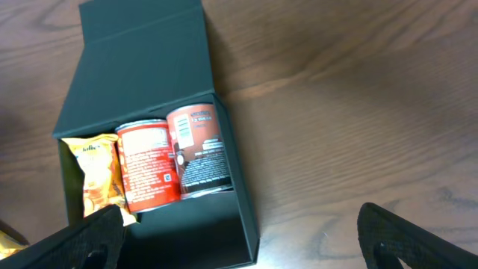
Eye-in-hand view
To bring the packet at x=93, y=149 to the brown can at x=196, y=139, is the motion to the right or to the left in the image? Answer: right
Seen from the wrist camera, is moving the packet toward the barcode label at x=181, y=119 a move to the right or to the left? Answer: right
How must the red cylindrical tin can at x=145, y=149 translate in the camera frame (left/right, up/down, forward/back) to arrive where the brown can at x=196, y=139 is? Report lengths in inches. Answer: right 2.4in / up 0.5in / back 0.3in
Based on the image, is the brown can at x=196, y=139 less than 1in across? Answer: no
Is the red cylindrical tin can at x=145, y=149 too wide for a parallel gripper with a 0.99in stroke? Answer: yes
